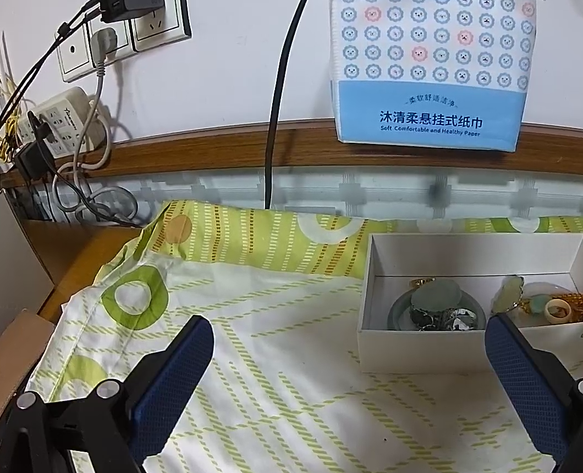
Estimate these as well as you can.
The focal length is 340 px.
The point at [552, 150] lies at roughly 23 cm from the camera.
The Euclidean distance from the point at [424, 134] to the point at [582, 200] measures 21 cm.
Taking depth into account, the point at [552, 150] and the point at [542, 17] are 13 cm apart.
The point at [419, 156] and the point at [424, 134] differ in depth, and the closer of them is the point at [424, 134].
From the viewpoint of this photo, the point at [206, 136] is 35 cm away.
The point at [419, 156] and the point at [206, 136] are 22 cm apart.
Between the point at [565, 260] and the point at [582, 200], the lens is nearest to the point at [565, 260].
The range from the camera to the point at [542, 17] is 20 cm.
